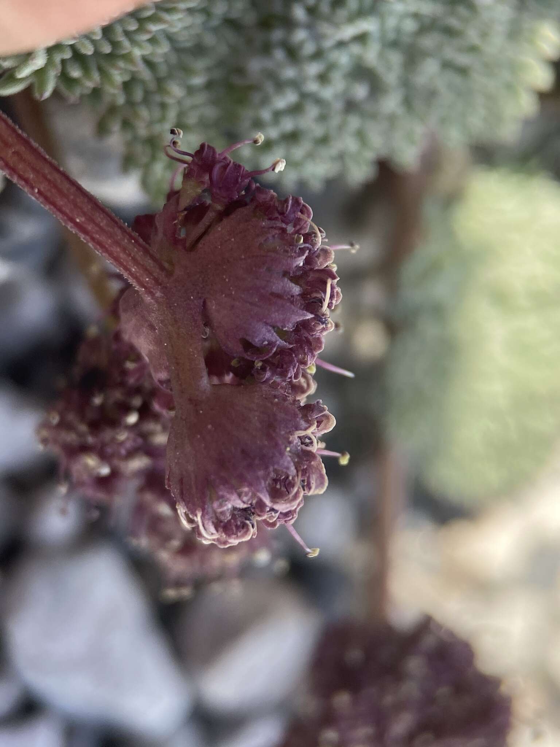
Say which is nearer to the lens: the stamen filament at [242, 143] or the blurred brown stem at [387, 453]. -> the stamen filament
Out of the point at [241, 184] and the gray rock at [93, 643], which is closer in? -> the point at [241, 184]
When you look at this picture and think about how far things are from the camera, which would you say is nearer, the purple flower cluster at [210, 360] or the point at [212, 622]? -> the purple flower cluster at [210, 360]
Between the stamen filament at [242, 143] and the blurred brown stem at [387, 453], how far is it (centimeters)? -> 4.3cm
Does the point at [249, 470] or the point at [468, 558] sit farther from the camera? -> the point at [468, 558]
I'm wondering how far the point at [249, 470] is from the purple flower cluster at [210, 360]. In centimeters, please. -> 0.6cm
